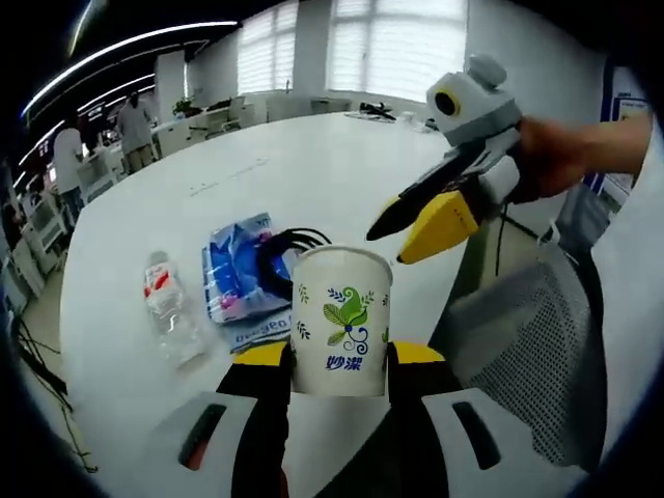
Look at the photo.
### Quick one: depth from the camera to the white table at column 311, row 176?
52.2 cm

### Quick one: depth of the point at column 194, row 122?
239.2 cm

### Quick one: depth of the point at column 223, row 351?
20.0 cm

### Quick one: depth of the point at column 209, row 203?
41.5 cm

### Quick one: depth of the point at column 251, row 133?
91.2 cm

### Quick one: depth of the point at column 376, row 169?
58.4 cm

